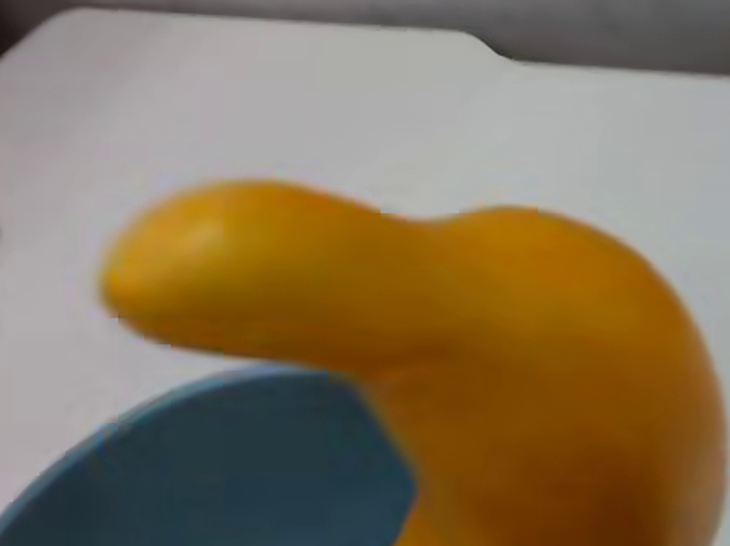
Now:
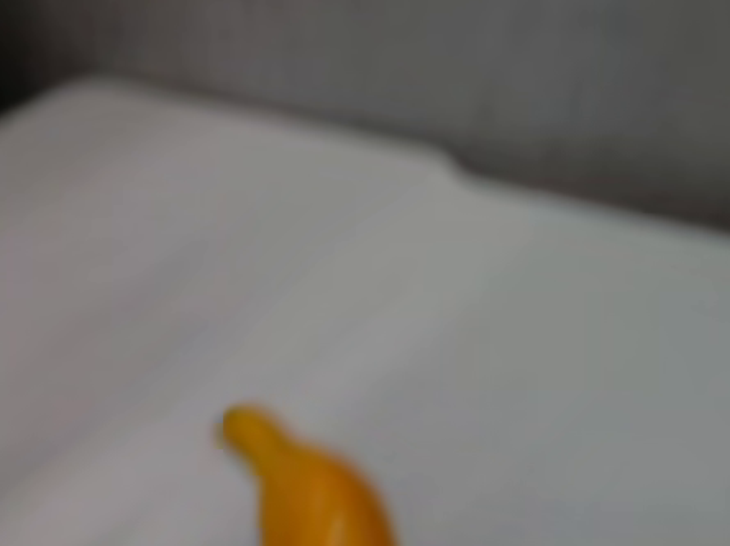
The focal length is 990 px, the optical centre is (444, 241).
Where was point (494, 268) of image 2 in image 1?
[560, 174]
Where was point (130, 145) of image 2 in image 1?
[129, 82]
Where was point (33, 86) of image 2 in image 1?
[17, 26]
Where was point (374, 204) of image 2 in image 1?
[408, 113]
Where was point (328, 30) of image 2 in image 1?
out of view
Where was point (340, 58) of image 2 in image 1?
out of view
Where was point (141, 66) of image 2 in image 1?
out of view
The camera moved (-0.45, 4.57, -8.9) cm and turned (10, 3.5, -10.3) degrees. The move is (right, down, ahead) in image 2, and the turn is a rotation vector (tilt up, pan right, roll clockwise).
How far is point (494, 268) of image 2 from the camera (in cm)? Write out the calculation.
Match in image 1: (560, 174)
Lens distortion: small
Without the rotation = (560, 174) rotated by (-10, -3.5, 10.3) degrees = (494, 363)
Shift in y = 363 - 268 = 95 px
Pixels from centre = 363 - 241 = 122 px
Depth = (focal length * move down - pixels from centre * move ahead) / shift = (990 * 4.57 - 122 * (-8.9)) / 95 = (4524.3 - (-1085.8)) / 95 = 5610.1 / 95 = 59.1 cm
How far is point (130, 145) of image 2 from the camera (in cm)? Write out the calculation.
Match in image 1: (129, 82)
Lens distortion: small
Without the rotation = (129, 82) rotated by (-10, -3.5, 10.3) degrees = (86, 195)
Shift in y = 195 - 145 = 50 px
Pixels from centre = 195 - 241 = -46 px
Depth = (focal length * move down - pixels from centre * move ahead) / shift = (990 * 4.57 - (-46) * (-8.9)) / 50 = (4524.3 - 409.4) / 50 = 4114.9 / 50 = 82.3 cm
